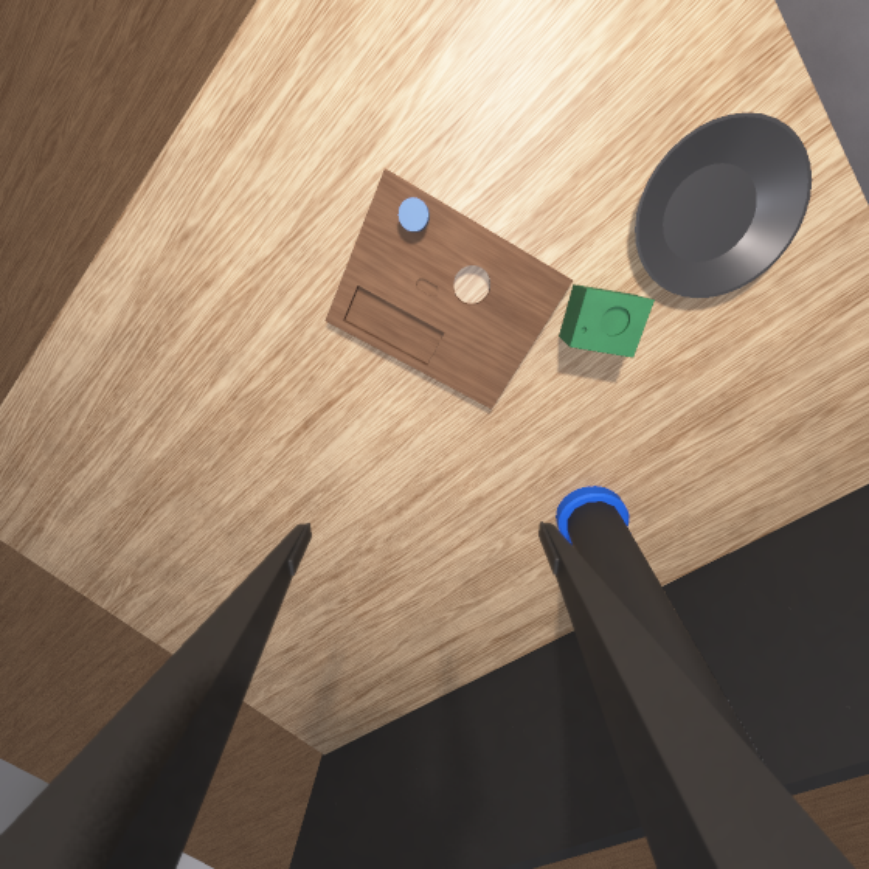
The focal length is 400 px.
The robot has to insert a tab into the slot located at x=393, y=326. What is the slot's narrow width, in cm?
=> 4.2
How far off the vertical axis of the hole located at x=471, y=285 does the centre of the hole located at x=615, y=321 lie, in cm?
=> 14.1
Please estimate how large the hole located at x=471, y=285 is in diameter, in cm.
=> 3.9
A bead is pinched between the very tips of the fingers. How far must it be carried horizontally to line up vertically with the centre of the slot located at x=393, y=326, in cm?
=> 6.9
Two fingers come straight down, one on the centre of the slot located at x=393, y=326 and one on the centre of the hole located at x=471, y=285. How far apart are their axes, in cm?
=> 9.5
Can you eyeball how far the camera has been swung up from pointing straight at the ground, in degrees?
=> 25
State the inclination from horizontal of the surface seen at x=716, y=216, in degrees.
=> 0
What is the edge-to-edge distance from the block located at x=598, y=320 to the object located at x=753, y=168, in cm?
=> 1.7
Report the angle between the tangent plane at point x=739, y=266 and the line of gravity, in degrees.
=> 56
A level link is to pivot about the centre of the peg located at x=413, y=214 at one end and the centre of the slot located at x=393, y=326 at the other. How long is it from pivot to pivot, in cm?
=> 11.1
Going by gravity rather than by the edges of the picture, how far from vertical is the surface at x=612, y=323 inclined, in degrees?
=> 89
